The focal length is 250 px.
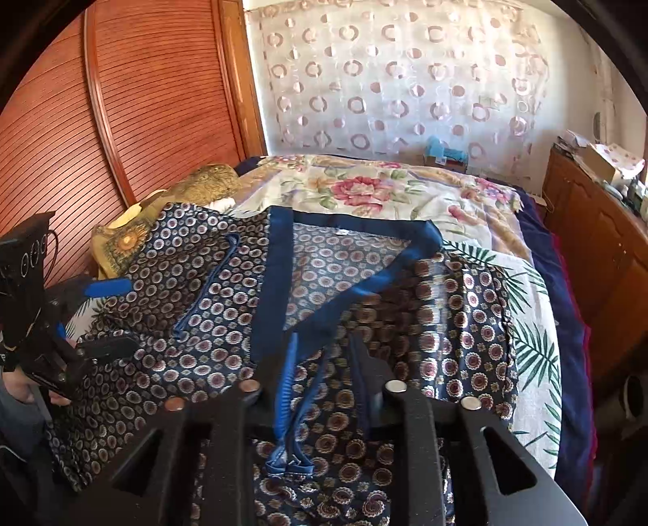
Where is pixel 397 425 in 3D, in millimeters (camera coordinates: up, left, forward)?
(-45, -22, 64)

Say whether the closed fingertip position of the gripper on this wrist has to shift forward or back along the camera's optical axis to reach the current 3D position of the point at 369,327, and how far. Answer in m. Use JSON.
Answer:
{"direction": "forward", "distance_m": 0.087}

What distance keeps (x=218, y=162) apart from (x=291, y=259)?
103.3 cm

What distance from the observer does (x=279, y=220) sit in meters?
0.35

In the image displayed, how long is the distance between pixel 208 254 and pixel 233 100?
1.15 m

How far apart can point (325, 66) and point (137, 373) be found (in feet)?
6.85

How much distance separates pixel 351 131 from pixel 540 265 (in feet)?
5.45

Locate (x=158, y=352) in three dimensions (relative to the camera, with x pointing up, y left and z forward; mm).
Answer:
(-78, 170, 210)

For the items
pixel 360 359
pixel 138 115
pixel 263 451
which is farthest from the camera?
pixel 138 115

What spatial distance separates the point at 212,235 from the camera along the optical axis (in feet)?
1.14

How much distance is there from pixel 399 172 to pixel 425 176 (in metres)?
0.12

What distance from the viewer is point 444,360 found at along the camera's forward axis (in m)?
0.18

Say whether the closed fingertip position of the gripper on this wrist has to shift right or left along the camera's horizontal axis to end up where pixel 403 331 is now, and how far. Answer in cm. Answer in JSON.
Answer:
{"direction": "right", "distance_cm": 6.2}

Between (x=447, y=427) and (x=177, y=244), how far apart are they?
0.38 metres

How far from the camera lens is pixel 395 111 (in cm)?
150.6

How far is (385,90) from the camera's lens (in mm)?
1417

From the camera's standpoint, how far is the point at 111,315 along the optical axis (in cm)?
23.6

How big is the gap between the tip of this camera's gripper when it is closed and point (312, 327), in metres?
0.10

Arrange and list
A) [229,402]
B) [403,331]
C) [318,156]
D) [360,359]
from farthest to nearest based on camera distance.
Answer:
[318,156] > [403,331] > [360,359] > [229,402]

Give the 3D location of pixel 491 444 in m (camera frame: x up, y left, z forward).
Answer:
(-0.050, -0.050, 0.051)

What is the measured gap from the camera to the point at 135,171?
665 mm

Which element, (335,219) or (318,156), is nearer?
(335,219)

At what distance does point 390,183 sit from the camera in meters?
1.02

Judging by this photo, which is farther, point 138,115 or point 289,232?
point 138,115

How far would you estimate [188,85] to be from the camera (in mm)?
726

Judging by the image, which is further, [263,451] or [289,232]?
[289,232]

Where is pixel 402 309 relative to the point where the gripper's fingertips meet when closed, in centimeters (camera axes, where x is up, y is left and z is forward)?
(0.7, -6.6, 8.4)
